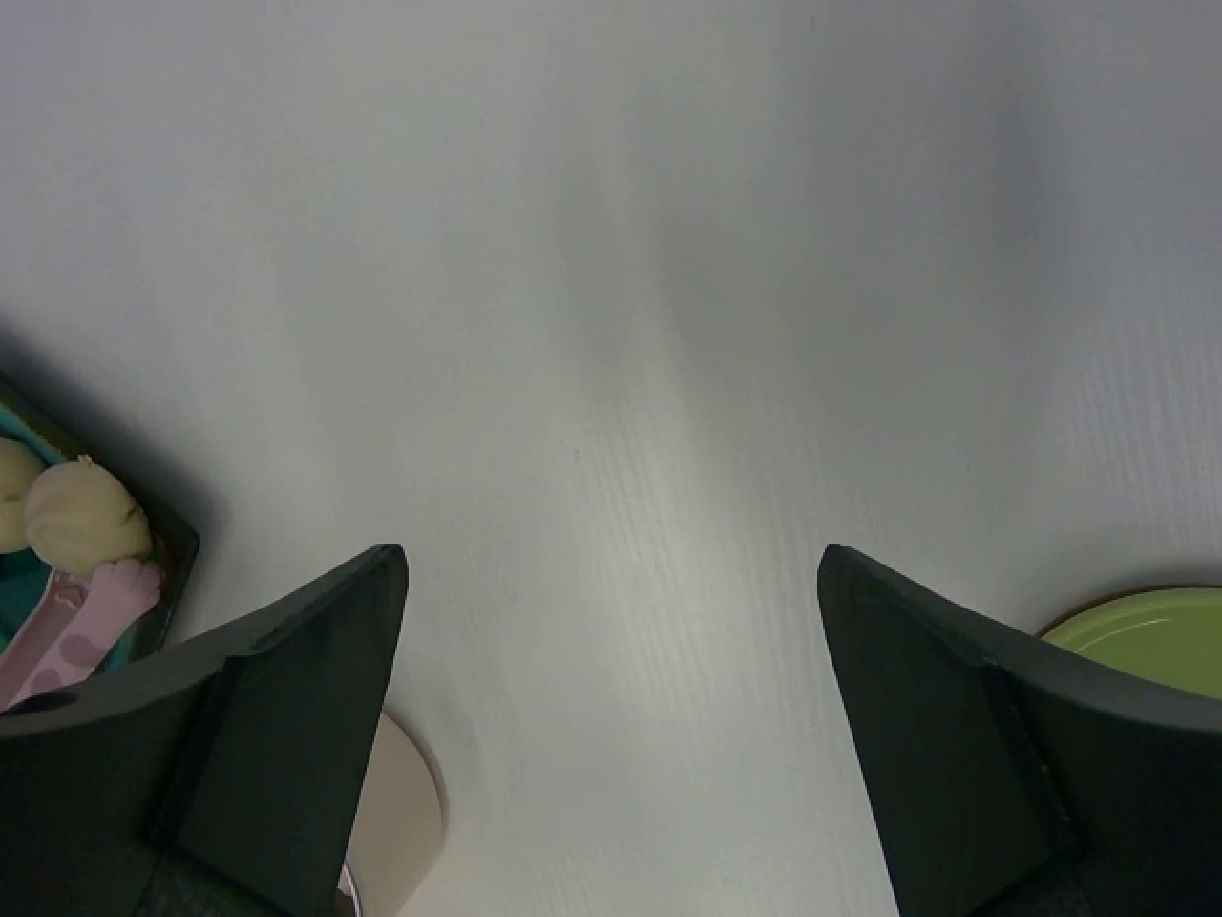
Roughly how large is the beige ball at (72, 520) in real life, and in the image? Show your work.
Actual size ≈ 5.1 cm
Edges: (27, 536), (131, 500)
Size in the image = √((131 - 27)² + (536 - 500)²) = 110 px
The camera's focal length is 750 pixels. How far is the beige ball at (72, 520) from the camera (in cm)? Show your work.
Depth = focal length × actual size / size in the image = 750 × 5.1 / 110 = 34.8 cm
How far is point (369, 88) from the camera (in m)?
0.279
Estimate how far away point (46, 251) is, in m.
0.359
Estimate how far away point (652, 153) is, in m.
0.248
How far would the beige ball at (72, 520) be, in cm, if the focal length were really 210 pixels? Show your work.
Depth = focal length × actual size / size in the image = 210 × 5.1 / 110 = 9.7 cm
